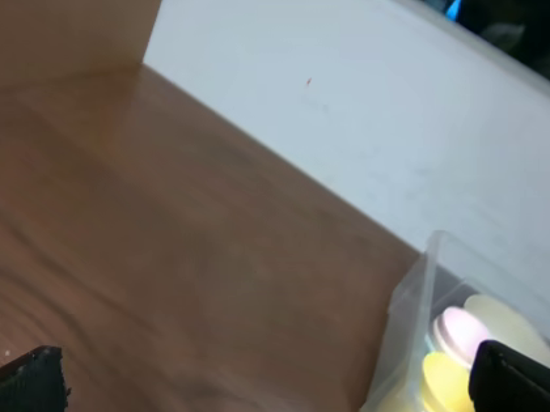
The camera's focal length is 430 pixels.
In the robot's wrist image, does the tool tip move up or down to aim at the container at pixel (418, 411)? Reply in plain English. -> To face the container at pixel (418, 411) head-on, the arm should shift in its camera frame down.
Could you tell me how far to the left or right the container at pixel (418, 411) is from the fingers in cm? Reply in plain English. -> Measured left/right from the fingertips, the container at pixel (418, 411) sits 14.4 cm right.
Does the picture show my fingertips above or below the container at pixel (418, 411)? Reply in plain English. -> The fingertips appear above the container at pixel (418, 411) in the picture.
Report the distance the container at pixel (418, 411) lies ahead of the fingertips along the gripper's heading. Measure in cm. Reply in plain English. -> The approach depth from the fingertips to the container at pixel (418, 411) is about 19.4 cm.
